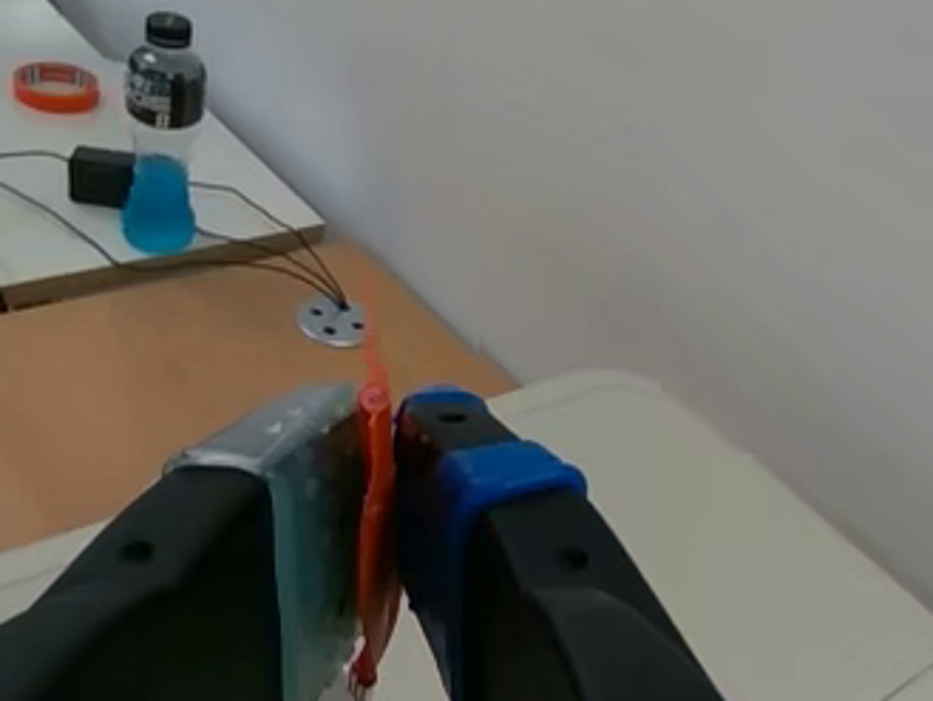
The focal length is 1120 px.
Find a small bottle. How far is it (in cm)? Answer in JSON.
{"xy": [168, 80], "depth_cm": 97.6}
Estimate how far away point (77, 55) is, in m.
1.360
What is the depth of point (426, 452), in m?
0.113
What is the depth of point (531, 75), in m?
0.930
